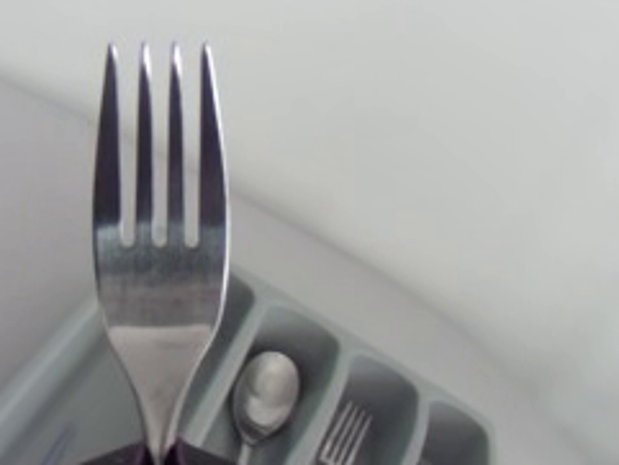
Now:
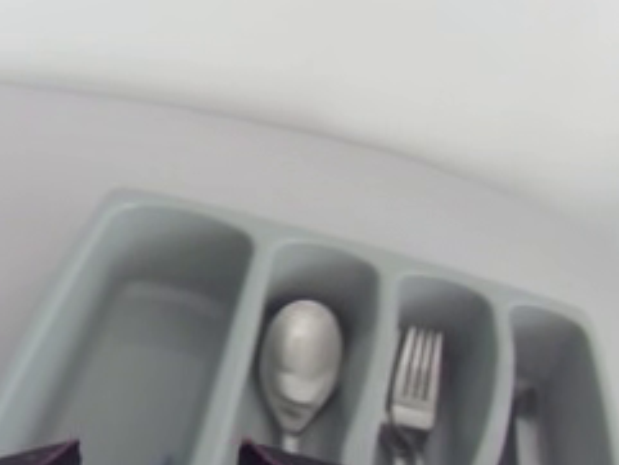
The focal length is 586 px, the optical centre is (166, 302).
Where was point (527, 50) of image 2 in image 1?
[504, 213]
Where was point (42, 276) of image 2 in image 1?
[76, 276]
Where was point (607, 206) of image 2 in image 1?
[537, 358]
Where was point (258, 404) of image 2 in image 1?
[224, 419]
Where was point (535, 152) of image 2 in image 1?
[487, 298]
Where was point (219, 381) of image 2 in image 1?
[213, 383]
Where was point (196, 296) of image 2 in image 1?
hidden
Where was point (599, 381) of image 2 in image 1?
out of view
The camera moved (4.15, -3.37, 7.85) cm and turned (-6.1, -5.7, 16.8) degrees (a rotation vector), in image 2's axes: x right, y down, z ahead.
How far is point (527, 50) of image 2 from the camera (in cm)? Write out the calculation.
Match in image 1: (504, 213)
Lens distortion: too large to triangulate
Depth ≈ 39.8 cm
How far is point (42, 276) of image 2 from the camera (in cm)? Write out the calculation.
Match in image 1: (76, 276)
Lens distortion: small
Corrected for the turn = (76, 276) rotated by (6.1, 5.7, -16.8) degrees = (121, 233)
Parallax in x = 121 - 42 = 79 px
Pixels from centre = 121 - 166 = -45 px
Depth = (focal length × move right - pixels from centre × move ahead) / parallax = (586 × 4.15 - (-45) × 7.85) / 79 = (2431.9 - (-353.25)) / 79 = 2785.15 / 79 = 35.3 cm
